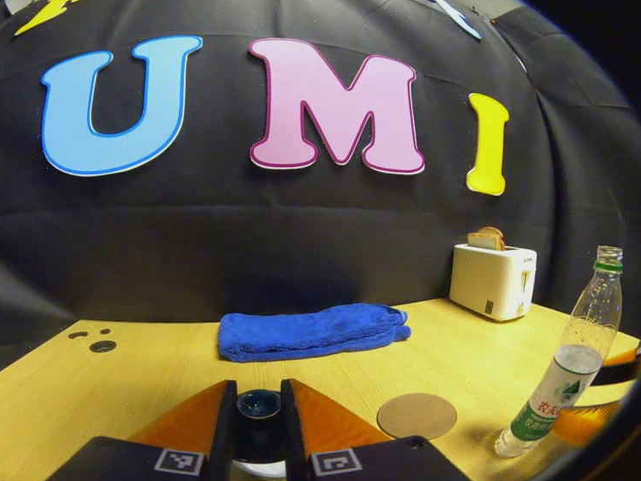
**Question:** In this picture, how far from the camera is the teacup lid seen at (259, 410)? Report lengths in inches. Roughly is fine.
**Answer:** ~4 inches

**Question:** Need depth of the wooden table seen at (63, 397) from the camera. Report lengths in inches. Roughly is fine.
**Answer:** ~6 inches

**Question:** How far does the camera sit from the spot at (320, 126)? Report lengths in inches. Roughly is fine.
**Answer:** ~17 inches

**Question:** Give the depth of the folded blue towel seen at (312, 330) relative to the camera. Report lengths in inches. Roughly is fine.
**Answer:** ~18 inches

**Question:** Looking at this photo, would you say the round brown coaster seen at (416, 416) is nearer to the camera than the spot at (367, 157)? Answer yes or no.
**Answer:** yes

